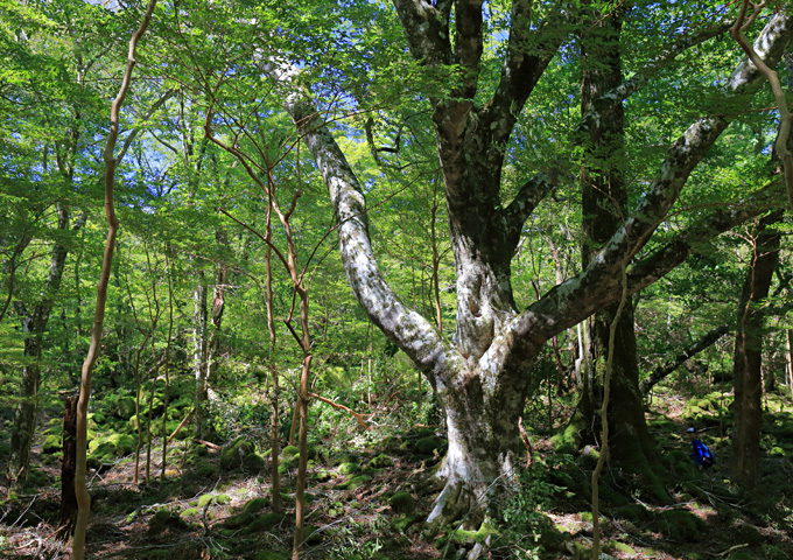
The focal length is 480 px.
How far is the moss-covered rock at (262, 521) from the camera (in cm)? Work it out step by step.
Edge pixels: (245, 531), (281, 515)
Physical size ≈ 36.2 cm
Size in pixels = √((281 − 245)² + (531 − 515)²) = 39 px
Depth = focal length × physical size / size in pixels = 480 × 36.2 / 39 = 445.5 cm
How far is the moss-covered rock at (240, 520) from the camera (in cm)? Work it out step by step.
Edge pixels: (222, 526), (254, 515)
Physical size ≈ 31.6 cm
Size in pixels = √((254 − 222)² + (526 − 515)²) = 34 px
Depth = focal length × physical size / size in pixels = 480 × 31.6 / 34 = 446.1 cm
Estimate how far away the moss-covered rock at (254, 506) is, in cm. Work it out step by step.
Edge pixels: (244, 512), (267, 498)
Physical size ≈ 27.2 cm
Size in pixels = √((267 − 244)² + (512 − 498)²) = 27 px
Depth = focal length × physical size / size in pixels = 480 × 27.2 / 27 = 483.6 cm
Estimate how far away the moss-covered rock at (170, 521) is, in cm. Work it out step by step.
Edge pixels: (147, 532), (188, 525)
Physical size ≈ 38.3 cm
Size in pixels = √((188 − 147)² + (532 − 525)²) = 42 px
Depth = focal length × physical size / size in pixels = 480 × 38.3 / 42 = 437.7 cm
